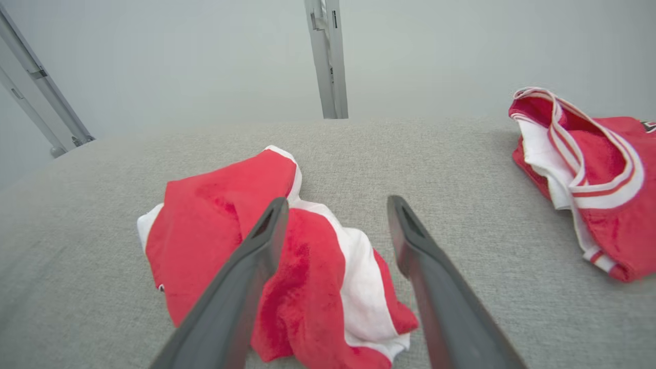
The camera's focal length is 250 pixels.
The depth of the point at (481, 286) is 16.4 centimeters.
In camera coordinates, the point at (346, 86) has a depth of 66.7 centimeters.
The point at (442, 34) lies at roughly 54.6 centimeters from the camera.
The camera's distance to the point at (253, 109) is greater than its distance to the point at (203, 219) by 61.2 centimeters.
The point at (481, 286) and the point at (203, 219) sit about 18.7 centimeters from each other.
